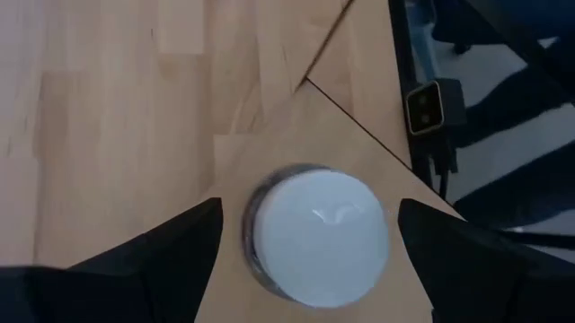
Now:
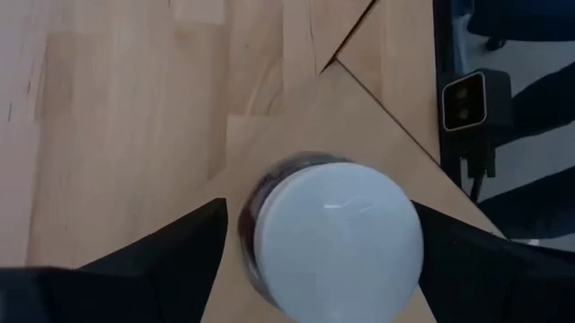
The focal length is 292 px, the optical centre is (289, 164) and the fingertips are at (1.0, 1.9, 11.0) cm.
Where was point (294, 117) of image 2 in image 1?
[274, 135]
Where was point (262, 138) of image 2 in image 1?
[247, 155]
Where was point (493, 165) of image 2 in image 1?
[455, 162]
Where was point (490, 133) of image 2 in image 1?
[449, 133]
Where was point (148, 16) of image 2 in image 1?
[134, 51]
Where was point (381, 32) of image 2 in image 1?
[347, 51]
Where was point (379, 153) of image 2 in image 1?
[353, 160]
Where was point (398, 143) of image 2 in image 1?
[369, 150]
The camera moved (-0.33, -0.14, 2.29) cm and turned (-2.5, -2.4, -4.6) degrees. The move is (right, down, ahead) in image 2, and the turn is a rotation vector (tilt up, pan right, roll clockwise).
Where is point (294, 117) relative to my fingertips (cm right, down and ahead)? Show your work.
Same point in image 1: (274, 135)
Lens distortion: small
Corrected for the turn = (274, 135) rotated by (2.5, 2.4, 4.6) degrees = (289, 121)
Disparity in x = 289 - 294 = -5 px, too small to triangulate
Depth by eye ≈ 20.5 cm
Right of the camera = (x - centre x) · depth / focal length = (294 - 289) · 20.5 / 292 = 0.4 cm
Down from the camera = (y - centre y) · depth / focal length = (117 - 164) · 20.5 / 292 = -3.3 cm
Offset = (right, down, depth) - fingertips = (0.4, -3.3, 20.5) - (1.0, 1.9, 11.0) = (-0.6, -5.2, 9.5) cm
Between the fingers? no
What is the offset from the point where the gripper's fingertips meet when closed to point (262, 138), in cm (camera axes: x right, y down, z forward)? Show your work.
Same point in image 1: (247, 155)
Lens distortion: small
Corrected for the turn = (247, 155) rotated by (2.5, 2.4, 4.6) degrees = (261, 139)
Disparity in x = 261 - 262 = -1 px, too small to triangulate
Depth by eye ≈ 20.0 cm
Right of the camera = (x - centre x) · depth / focal length = (262 - 289) · 20.0 / 292 = -1.8 cm
Down from the camera = (y - centre y) · depth / focal length = (138 - 164) · 20.0 / 292 = -1.8 cm
Offset = (right, down, depth) - fingertips = (-1.8, -1.8, 20.0) - (1.0, 1.9, 11.0) = (-2.8, -3.7, 9.0) cm
Between the fingers? no
